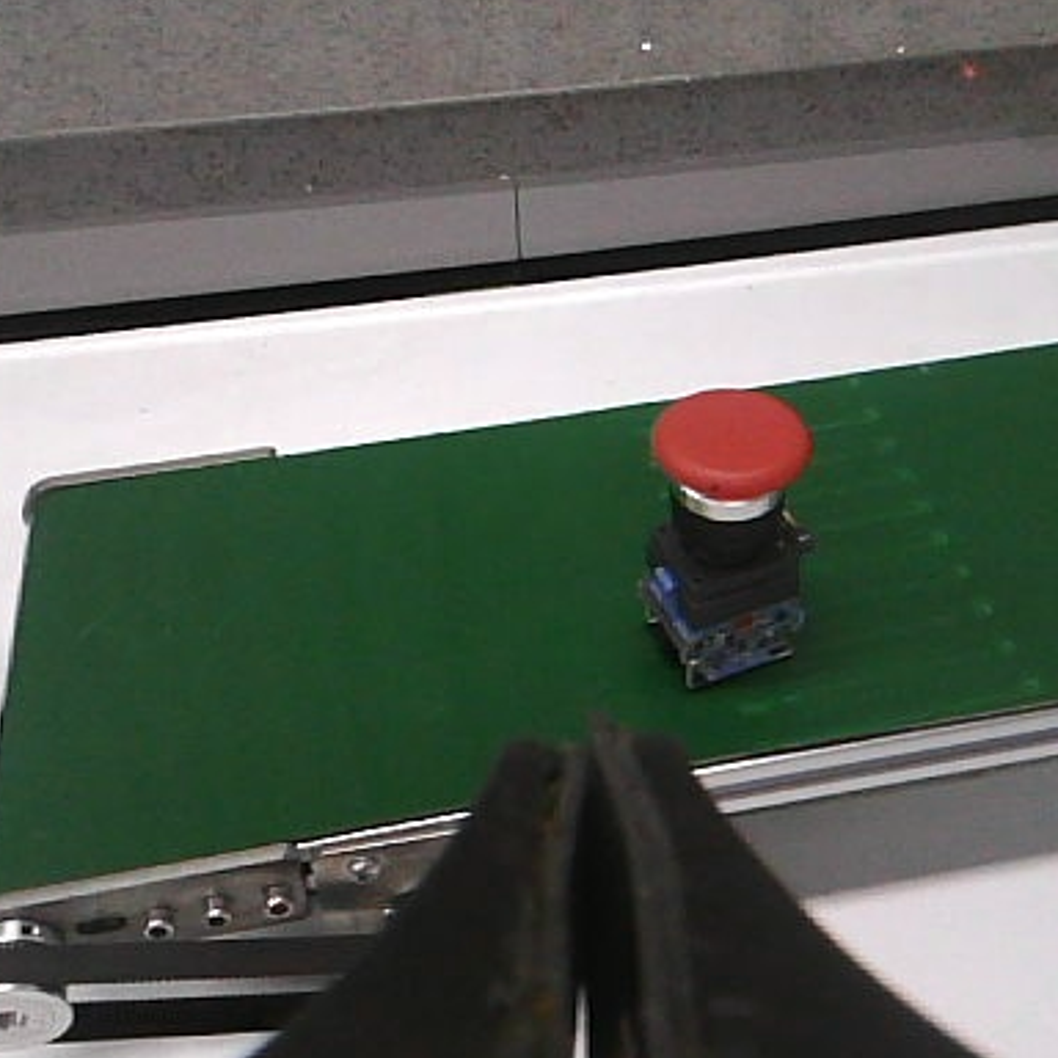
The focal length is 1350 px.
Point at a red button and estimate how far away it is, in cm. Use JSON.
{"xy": [725, 442], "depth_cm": 33.3}
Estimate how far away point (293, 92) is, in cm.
56.9
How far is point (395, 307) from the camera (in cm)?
62.1
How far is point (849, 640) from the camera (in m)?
0.38
